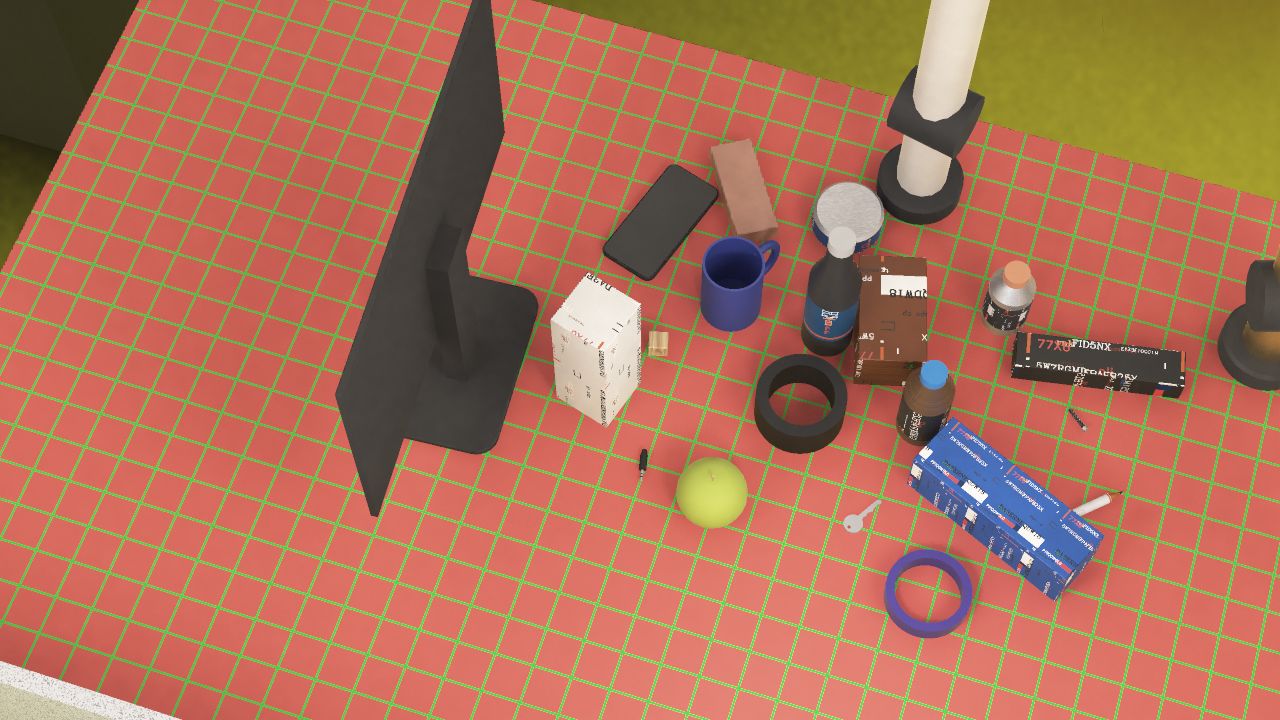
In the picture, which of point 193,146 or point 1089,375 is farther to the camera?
point 193,146

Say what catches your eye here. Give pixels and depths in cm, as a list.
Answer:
- bottle [925,403]: 242.9 cm
- key [857,519]: 247.9 cm

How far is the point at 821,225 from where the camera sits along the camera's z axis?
260.9cm

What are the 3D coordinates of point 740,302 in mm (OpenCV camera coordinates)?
(116, -66, 2521)

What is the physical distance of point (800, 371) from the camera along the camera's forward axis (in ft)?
8.298

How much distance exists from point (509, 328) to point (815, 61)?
1229 millimetres

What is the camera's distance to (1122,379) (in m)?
2.523

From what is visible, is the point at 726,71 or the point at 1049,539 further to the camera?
the point at 726,71

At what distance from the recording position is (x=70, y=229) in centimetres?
264.7

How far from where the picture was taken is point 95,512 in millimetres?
2487

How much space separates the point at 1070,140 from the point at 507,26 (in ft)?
3.845

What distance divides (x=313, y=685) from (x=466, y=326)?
432 mm

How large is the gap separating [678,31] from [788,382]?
49.10 inches

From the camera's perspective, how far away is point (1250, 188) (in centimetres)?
352.1

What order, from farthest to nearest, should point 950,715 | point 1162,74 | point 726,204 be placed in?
1. point 1162,74
2. point 726,204
3. point 950,715

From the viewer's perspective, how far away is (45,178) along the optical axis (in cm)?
353.1

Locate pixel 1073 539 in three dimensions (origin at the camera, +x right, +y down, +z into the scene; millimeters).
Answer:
(474, 196, 2394)

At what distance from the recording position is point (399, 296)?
2225 mm
